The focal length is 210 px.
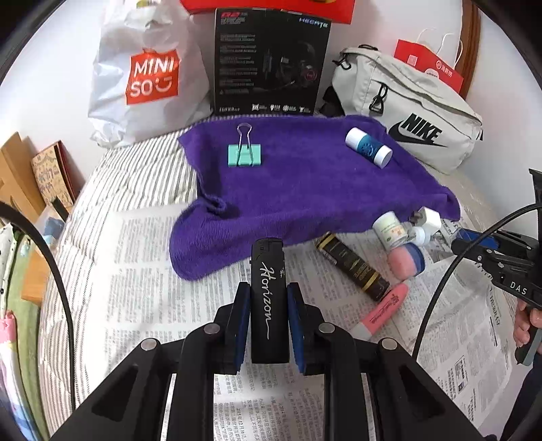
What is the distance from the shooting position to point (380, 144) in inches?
10.55

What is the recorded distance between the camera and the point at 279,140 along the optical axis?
0.298 metres

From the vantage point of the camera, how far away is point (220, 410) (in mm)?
100

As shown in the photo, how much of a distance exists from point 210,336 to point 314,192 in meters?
0.199

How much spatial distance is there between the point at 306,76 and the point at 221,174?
28.3cm

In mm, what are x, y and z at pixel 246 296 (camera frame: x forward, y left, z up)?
(103, 11, -31)

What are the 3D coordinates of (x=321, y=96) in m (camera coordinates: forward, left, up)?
(0.434, -0.139, 0.355)

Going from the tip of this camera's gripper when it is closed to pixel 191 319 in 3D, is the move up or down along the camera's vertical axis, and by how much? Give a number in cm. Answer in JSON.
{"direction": "down", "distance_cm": 2.9}

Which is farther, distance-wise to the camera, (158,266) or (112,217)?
(112,217)

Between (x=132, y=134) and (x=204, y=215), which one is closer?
(x=204, y=215)

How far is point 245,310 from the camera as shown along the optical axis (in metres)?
0.092

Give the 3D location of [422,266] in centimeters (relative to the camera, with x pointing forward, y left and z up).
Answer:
(16.6, -15.6, -3.2)

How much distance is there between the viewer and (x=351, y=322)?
14.9cm

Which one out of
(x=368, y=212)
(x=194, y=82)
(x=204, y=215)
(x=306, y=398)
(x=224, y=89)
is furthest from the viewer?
(x=224, y=89)

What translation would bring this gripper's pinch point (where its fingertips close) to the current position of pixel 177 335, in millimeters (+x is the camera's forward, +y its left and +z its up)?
(2, 67, -40)

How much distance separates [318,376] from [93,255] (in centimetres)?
24.0

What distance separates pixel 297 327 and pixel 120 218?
21.7 centimetres

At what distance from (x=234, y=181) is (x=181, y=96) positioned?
0.628 feet

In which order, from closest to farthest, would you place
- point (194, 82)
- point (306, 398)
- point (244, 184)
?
point (306, 398)
point (244, 184)
point (194, 82)

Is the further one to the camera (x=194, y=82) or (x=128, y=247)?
(x=194, y=82)

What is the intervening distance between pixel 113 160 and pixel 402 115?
538 mm

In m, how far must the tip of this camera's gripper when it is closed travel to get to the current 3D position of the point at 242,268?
0.049

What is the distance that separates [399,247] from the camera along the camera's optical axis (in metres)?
0.179

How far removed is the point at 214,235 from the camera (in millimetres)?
151

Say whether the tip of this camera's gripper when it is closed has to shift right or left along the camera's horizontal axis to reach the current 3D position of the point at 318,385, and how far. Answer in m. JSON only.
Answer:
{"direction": "right", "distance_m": 0.036}

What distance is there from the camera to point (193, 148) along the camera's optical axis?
225 millimetres

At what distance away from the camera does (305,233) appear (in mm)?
183
